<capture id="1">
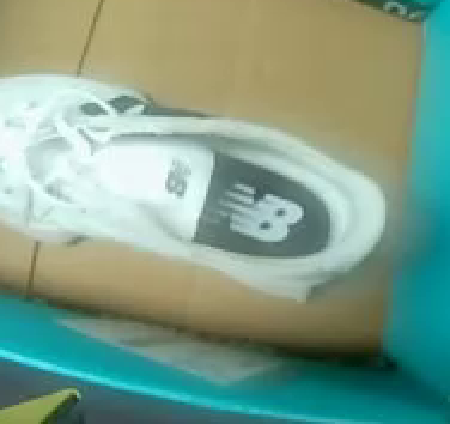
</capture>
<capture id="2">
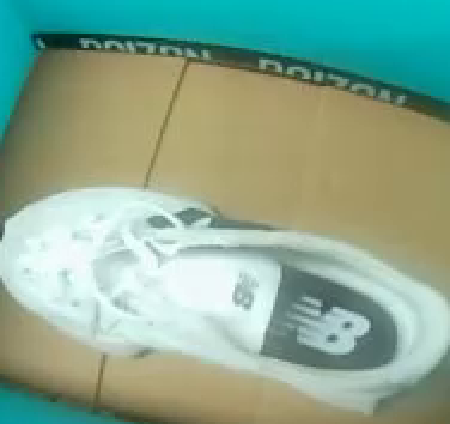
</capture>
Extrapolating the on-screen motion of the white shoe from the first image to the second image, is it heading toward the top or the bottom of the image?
The bottom
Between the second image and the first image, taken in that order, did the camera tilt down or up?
Down
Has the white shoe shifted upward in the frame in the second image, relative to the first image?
No
